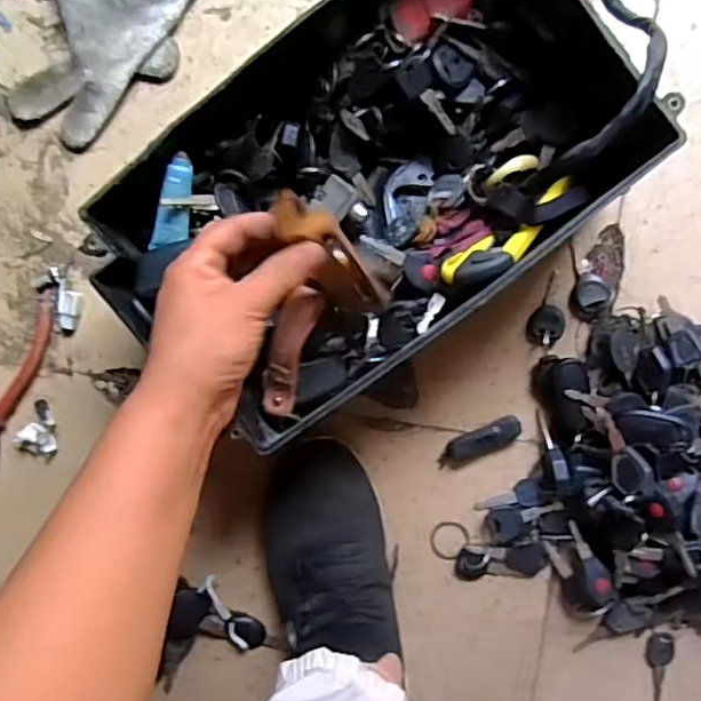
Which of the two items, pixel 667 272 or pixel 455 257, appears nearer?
pixel 455 257

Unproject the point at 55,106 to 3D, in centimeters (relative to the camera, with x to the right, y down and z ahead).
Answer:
(-23.5, -19.2, 55.7)

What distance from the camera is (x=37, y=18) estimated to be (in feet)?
1.850

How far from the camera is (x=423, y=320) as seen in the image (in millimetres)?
470

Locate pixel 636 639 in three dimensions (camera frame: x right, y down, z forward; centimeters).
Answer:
(23.7, 24.1, 52.9)

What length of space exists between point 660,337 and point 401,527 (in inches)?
9.98

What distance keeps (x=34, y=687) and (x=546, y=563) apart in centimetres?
40.0

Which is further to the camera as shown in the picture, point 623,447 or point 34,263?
point 34,263

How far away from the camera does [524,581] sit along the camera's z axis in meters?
0.537

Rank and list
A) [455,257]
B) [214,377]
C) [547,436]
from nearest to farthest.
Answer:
[214,377] < [455,257] < [547,436]

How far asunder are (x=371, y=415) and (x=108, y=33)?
363 mm

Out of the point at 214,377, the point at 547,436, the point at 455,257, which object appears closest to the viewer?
the point at 214,377

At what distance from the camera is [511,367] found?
0.538 meters

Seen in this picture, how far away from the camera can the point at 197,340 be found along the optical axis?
1.168ft

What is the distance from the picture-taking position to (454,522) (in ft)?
1.786

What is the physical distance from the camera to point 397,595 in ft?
1.787

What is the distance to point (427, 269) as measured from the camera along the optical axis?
0.475 m

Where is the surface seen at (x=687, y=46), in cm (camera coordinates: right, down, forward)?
(26.1, -23.2, 52.7)

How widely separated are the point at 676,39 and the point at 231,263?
396 mm

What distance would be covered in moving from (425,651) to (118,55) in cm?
54.3

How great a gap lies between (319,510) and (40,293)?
0.959 feet

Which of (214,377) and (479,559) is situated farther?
(479,559)

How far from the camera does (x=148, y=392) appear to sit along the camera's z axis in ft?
1.115
